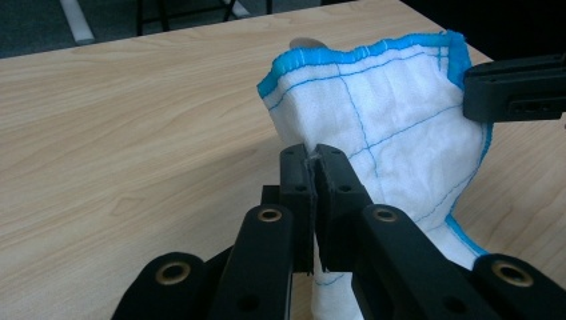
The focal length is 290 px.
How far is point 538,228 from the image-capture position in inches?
9.39

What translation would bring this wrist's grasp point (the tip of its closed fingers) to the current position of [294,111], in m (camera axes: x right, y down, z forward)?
(-0.006, -0.025, -0.012)

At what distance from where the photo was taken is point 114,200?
0.194 meters

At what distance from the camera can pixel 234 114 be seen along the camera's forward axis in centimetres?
26.1

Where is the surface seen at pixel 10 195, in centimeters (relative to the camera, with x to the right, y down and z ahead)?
(-17.5, 2.2, 18.5)

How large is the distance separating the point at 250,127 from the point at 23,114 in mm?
177

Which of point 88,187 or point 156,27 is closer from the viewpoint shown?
point 88,187

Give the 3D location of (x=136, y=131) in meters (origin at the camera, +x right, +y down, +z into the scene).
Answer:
(-0.117, -0.023, 0.232)

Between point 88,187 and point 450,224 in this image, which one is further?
point 450,224

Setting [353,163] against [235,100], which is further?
[235,100]

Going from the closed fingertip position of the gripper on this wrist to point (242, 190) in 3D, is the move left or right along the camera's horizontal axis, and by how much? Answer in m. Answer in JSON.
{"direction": "left", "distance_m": 0.040}

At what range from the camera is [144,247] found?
0.179m

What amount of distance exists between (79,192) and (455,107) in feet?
0.776

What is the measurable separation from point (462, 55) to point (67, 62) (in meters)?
0.319

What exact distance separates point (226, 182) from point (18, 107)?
0.177 meters

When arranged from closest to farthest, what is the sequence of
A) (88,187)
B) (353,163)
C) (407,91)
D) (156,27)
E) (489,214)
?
(353,163)
(407,91)
(88,187)
(489,214)
(156,27)

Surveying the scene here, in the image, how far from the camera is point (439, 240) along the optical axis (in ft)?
0.665

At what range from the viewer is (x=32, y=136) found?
213 mm

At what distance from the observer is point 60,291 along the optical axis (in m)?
0.157

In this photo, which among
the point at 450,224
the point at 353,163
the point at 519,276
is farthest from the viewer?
the point at 450,224

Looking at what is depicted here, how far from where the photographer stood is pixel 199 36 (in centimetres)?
32.7

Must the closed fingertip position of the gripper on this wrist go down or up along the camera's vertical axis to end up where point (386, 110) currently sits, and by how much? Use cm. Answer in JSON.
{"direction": "up", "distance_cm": 2.9}

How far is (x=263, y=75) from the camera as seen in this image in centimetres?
30.2

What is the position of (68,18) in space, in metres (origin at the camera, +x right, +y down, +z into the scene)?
(-0.946, -0.629, 1.268)

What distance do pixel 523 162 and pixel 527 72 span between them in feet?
0.647

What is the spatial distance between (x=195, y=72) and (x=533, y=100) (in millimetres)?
262

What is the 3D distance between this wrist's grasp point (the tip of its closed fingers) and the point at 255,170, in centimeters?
11.8
